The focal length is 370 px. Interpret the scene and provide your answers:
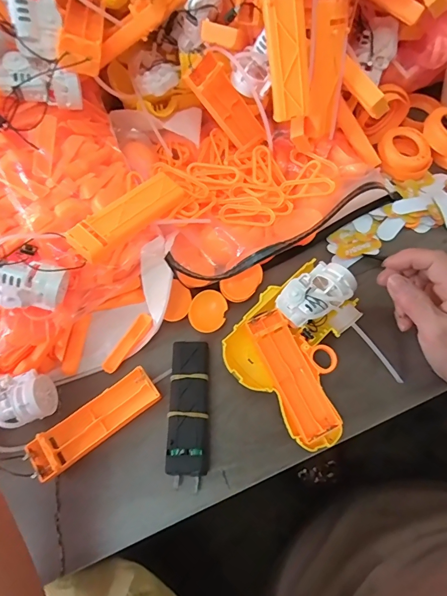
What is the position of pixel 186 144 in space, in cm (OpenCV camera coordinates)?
(-3.9, -16.5, 39.8)

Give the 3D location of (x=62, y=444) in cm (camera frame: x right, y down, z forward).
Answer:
(-13.5, 12.3, 31.1)

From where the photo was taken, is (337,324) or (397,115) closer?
(337,324)

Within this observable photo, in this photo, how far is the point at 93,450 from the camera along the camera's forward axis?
313 millimetres

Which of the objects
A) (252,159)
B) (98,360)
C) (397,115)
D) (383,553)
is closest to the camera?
(383,553)

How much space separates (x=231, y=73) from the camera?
356mm

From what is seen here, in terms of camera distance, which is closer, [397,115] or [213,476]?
[213,476]

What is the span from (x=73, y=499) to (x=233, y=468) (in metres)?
0.132

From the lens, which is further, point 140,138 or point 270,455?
point 140,138

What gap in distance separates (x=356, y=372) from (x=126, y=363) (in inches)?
8.38

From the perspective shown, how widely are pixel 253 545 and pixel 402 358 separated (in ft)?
0.826

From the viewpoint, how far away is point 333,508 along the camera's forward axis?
1.283 feet

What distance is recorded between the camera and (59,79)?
0.317 m

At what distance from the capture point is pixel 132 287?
36.4 cm

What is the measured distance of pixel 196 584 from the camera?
1.250 feet

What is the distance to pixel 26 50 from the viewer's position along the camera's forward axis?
12.39 inches

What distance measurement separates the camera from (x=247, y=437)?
320 mm

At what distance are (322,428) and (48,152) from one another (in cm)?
32.9

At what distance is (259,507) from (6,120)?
46.2cm

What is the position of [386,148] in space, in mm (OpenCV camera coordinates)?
(181, -167, 412)

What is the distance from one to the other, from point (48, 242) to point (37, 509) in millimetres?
218

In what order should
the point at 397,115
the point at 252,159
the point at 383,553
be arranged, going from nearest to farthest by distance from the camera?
the point at 383,553, the point at 252,159, the point at 397,115

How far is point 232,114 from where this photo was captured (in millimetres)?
384
